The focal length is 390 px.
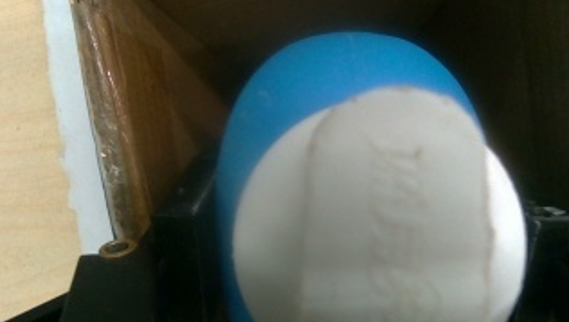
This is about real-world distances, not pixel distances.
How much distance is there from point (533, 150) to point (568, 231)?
0.034m

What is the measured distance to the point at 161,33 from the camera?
10.0 cm

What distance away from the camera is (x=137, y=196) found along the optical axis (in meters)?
0.069

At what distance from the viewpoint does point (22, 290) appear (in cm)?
28.2

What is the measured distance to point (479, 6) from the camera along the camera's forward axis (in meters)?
0.110

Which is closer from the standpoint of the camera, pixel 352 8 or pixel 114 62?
pixel 114 62

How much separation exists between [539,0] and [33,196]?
30.6cm

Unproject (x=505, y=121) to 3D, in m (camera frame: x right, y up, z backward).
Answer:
(0.063, 0.011, -0.108)

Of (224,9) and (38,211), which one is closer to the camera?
(224,9)

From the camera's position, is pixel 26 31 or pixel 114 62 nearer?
pixel 114 62

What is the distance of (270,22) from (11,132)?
24.0cm

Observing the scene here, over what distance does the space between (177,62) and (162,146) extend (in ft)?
0.126

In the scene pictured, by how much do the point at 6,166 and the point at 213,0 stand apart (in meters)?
0.253

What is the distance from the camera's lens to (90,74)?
74 mm

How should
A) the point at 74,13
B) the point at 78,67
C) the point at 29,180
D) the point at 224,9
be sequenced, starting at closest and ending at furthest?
1. the point at 74,13
2. the point at 224,9
3. the point at 78,67
4. the point at 29,180

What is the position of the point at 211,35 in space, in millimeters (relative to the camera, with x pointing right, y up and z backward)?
(-23, 40, -124)

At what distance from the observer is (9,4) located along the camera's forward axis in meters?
0.274

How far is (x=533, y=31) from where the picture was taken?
0.089 m

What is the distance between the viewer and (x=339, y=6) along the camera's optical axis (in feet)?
0.399

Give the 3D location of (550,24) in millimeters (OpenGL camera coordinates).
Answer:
(59, 30, -83)

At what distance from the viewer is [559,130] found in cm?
8.6

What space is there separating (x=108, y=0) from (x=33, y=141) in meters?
0.240

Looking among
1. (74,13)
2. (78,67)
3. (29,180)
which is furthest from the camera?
(29,180)
